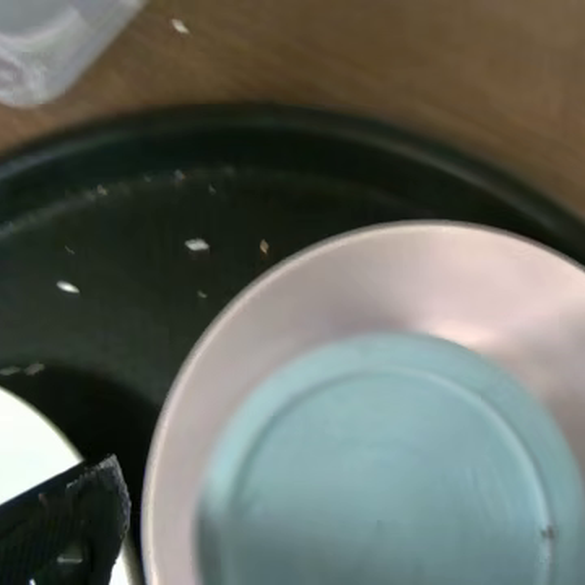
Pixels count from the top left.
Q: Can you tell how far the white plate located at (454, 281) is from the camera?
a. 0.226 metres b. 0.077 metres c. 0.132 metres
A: c
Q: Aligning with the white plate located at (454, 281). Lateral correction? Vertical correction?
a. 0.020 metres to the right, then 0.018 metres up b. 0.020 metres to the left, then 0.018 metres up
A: a
